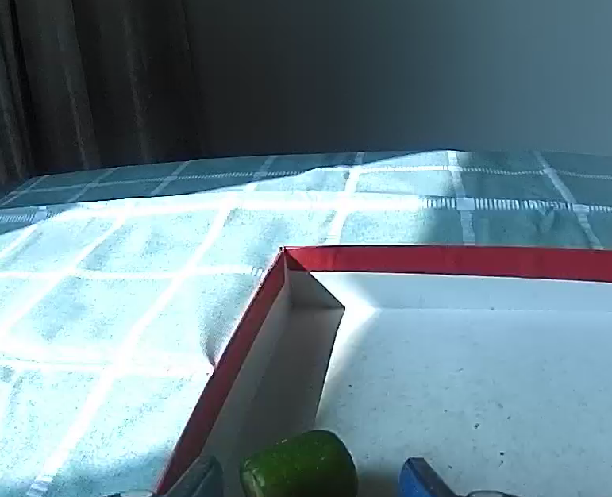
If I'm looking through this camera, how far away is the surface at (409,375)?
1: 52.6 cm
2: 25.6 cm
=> 2: 25.6 cm
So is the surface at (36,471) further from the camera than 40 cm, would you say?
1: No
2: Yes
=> 1: No
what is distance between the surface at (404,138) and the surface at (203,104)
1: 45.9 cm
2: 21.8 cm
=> 1: 45.9 cm
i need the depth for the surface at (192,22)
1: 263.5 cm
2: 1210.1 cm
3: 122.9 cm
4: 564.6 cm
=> 3: 122.9 cm
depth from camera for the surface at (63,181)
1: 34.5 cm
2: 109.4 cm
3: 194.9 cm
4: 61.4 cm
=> 4: 61.4 cm
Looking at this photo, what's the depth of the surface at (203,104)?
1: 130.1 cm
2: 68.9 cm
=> 1: 130.1 cm
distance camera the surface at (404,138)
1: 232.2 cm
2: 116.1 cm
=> 2: 116.1 cm
